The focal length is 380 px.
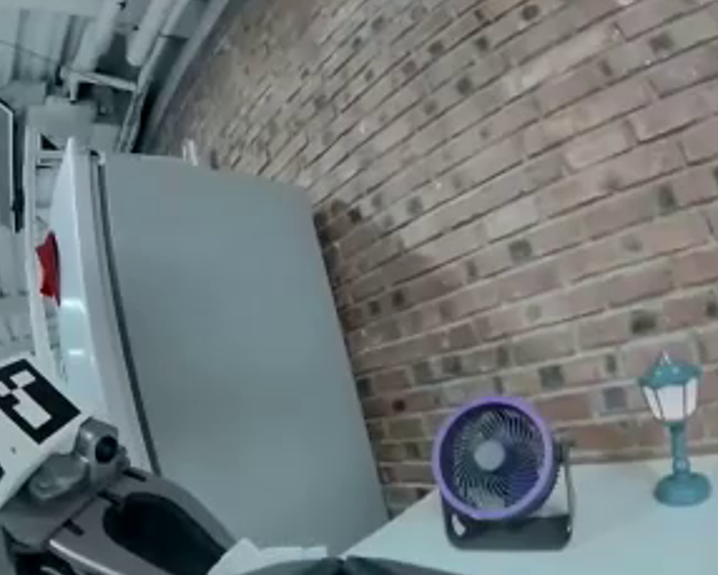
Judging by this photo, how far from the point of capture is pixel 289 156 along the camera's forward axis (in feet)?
3.647

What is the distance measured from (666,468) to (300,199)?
924 millimetres

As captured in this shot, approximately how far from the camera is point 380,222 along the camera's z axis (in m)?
0.892

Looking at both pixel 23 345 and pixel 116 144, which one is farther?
pixel 23 345

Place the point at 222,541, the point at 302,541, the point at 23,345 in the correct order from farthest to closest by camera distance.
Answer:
1. the point at 23,345
2. the point at 302,541
3. the point at 222,541

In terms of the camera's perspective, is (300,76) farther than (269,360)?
Yes

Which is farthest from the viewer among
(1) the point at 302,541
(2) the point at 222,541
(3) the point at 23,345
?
(3) the point at 23,345

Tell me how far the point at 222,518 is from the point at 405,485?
0.479m

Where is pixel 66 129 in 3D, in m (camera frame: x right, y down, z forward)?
(-1.411, -0.849, 1.586)

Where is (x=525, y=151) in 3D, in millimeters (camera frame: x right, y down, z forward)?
(297, -251, 663)

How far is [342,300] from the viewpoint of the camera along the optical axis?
978mm

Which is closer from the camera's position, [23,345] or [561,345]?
[561,345]

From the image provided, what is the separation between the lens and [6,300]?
10.989ft

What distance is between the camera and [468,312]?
744 millimetres

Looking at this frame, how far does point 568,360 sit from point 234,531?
652mm

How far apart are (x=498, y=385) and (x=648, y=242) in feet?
1.200

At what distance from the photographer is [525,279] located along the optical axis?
0.666 meters

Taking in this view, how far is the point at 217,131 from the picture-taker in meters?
1.414

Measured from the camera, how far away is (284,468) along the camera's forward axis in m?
0.653

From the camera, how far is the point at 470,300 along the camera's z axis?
0.741m

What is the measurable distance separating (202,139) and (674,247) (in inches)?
62.59

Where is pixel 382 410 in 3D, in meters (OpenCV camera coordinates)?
(0.060, 0.299, 0.892)

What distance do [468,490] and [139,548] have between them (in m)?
0.369
